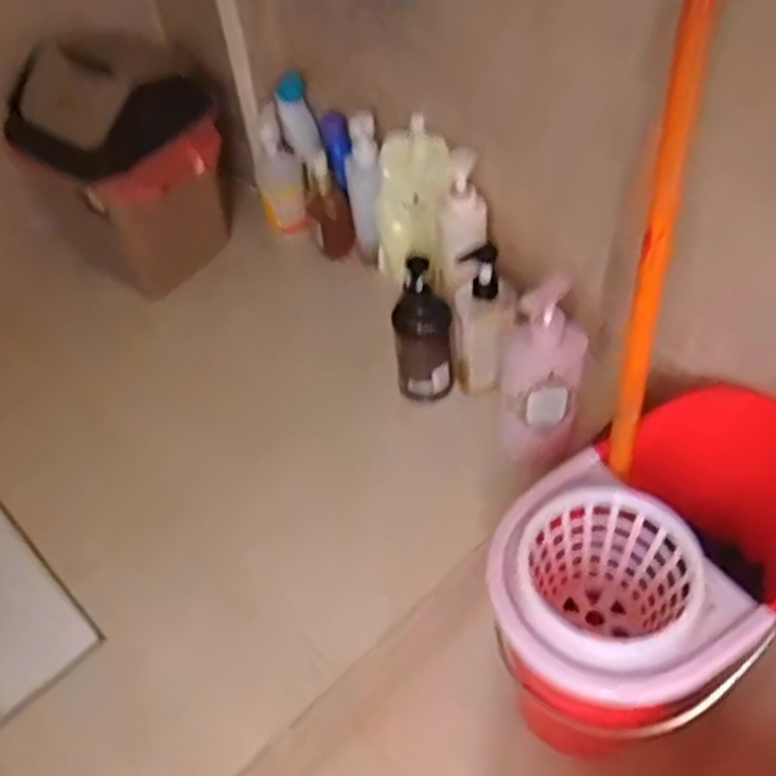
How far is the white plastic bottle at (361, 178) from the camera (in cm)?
115.6
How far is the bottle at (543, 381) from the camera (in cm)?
89.4
